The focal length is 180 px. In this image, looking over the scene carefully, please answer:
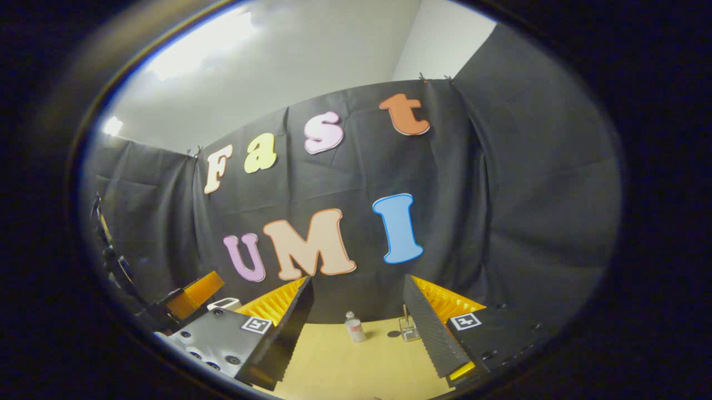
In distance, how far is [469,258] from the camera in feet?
2.324

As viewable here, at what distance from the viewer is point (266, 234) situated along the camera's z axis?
77.0 centimetres

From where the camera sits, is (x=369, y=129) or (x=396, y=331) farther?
(x=369, y=129)

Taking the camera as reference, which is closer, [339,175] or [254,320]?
[254,320]

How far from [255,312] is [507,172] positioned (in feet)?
3.097

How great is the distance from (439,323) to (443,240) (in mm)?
744

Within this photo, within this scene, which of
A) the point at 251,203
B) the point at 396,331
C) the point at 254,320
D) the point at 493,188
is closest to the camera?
the point at 254,320

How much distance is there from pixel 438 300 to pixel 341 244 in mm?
671

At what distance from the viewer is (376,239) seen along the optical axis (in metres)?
0.742

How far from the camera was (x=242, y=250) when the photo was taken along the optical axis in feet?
2.607

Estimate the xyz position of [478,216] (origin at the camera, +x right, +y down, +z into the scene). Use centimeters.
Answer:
(59.1, 6.8, 72.4)

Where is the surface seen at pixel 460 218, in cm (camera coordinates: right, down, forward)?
(47.9, 7.1, 72.6)

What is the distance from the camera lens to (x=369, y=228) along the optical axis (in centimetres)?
74.9

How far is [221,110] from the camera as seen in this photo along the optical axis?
1229mm

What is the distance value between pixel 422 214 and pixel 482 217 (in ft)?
1.074

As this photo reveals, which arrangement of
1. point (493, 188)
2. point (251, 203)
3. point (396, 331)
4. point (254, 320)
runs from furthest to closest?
point (251, 203)
point (493, 188)
point (396, 331)
point (254, 320)

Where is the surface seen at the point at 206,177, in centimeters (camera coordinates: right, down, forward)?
(-102.2, -20.8, 88.1)

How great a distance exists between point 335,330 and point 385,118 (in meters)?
1.220

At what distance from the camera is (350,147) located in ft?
2.590

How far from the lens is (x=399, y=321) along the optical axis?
0.657m

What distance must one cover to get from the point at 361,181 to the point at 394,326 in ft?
2.523

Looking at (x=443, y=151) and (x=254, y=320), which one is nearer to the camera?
(x=254, y=320)

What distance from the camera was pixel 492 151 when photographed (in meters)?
0.672
